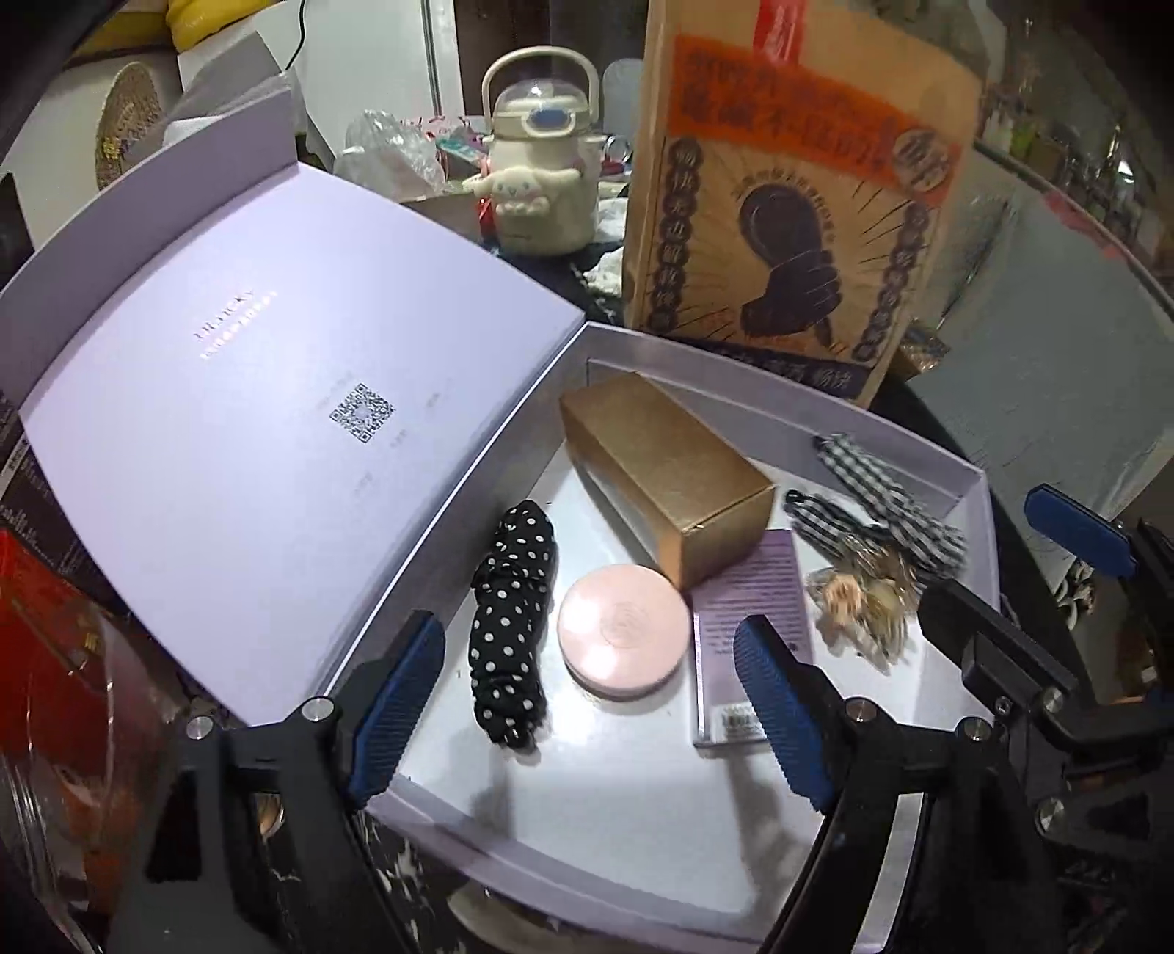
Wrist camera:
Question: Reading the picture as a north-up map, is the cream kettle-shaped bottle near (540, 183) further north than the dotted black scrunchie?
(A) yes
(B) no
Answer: A

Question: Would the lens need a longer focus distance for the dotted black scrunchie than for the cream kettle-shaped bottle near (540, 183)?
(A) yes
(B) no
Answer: B

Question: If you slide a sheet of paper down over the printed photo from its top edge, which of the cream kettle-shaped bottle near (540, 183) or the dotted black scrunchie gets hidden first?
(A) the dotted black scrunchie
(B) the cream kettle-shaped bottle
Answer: B

